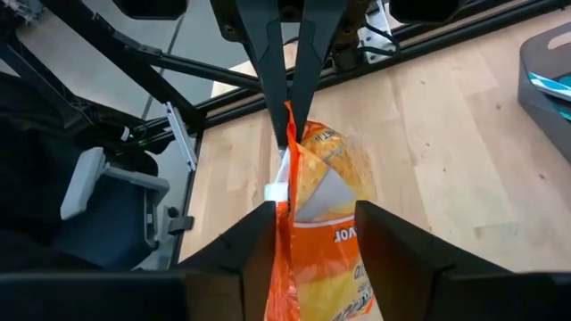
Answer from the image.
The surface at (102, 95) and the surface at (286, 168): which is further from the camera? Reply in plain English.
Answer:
Comparing how far the surface at (102, 95) and the surface at (286, 168) are from the camera, the farther is the surface at (102, 95).
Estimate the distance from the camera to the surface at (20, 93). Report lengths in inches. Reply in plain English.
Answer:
Looking through the camera, the surface at (20, 93) is about 36.2 inches away.
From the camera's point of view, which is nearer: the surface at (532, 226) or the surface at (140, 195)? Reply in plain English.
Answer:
Looking at the surface at (532, 226) and the surface at (140, 195), the camera sits closer to the surface at (532, 226).
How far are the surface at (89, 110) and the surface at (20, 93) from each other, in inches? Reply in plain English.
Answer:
The 3D distance between the surface at (89, 110) and the surface at (20, 93) comes to 17.6 inches.
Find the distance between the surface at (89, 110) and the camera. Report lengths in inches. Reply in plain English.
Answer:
From the look of it, the surface at (89, 110) is 27.4 inches from the camera.
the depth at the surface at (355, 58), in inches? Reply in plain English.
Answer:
From the look of it, the surface at (355, 58) is 20.2 inches from the camera.
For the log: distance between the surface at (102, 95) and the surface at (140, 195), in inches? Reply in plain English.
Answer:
Measured point to point, the surface at (102, 95) and the surface at (140, 195) are 75.1 inches apart.
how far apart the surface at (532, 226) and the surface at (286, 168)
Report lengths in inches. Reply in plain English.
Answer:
The direct distance between the surface at (532, 226) and the surface at (286, 168) works out to 13.7 inches.
